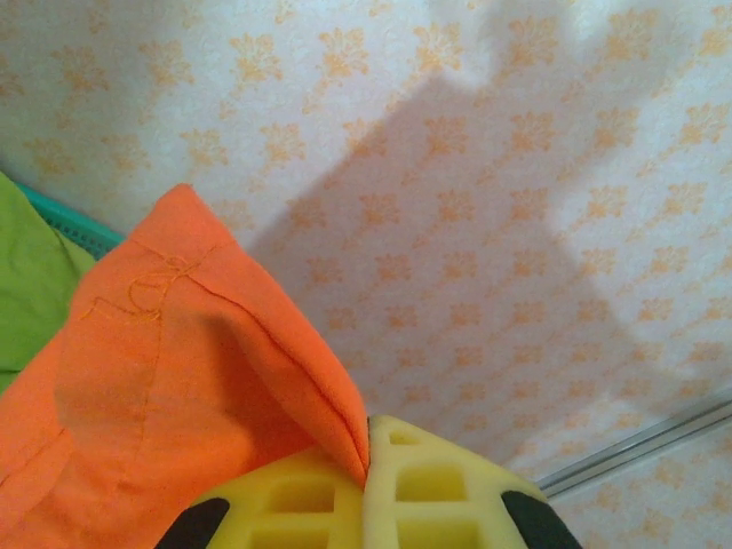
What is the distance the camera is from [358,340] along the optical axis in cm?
71.6

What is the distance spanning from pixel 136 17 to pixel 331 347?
49.9 centimetres

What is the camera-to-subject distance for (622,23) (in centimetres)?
43.6

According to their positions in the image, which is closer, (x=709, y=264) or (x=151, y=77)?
(x=151, y=77)

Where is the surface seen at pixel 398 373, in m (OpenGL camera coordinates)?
(0.065, -0.166, -0.764)

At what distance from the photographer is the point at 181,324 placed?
93 millimetres

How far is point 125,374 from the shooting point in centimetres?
9.4

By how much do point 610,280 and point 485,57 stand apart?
0.37 metres

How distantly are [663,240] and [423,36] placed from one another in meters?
0.41

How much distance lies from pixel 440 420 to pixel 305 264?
42.4 cm

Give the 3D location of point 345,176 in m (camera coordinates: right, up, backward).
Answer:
(-0.018, 0.120, -0.544)

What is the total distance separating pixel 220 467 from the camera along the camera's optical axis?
99 mm

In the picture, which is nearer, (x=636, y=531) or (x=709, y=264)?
(x=709, y=264)

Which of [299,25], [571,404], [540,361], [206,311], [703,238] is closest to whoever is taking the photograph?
[206,311]

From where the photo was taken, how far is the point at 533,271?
627 millimetres

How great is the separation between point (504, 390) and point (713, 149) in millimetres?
468

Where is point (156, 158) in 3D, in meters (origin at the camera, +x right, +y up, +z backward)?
(-0.244, 0.140, -0.533)

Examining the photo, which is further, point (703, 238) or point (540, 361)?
point (540, 361)

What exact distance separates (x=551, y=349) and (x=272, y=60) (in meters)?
0.58

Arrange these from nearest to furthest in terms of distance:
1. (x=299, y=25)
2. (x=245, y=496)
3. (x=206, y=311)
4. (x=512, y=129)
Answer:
(x=245, y=496) → (x=206, y=311) → (x=299, y=25) → (x=512, y=129)

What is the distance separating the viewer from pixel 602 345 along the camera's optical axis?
2.336 ft

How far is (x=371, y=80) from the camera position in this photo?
18.69 inches

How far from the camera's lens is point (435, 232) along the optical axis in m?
0.59
